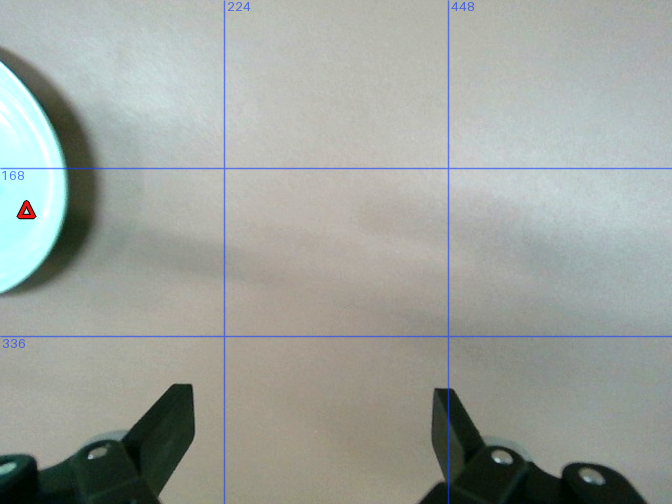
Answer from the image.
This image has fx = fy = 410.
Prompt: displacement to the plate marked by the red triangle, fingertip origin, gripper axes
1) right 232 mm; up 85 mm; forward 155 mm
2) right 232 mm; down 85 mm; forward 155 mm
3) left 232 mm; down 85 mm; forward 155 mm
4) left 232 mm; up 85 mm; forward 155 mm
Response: 4

